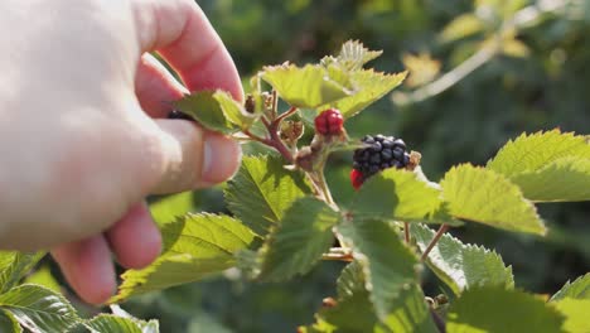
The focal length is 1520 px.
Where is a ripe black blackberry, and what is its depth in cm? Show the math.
Position in the image: (380, 155)
Edges: (353, 162), (405, 148)
Size in pixels = √((405 − 353)² + (162 − 148)²) = 54 px
Physical size ≈ 2.1 cm
Depth = focal length × physical size / size in pixels = 1520 × 2.1 / 54 = 59.1 cm
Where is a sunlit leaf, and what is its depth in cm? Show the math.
Position in the image: (189, 254)
Edges: (110, 300), (242, 225)
Size in pixels = √((242 − 110)² + (300 − 225)²) = 152 px
Physical size ≈ 5.9 cm
Depth = focal length × physical size / size in pixels = 1520 × 5.9 / 152 = 59.0 cm
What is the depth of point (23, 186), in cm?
48.9
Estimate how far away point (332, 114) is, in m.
0.56
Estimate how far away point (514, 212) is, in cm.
53.0
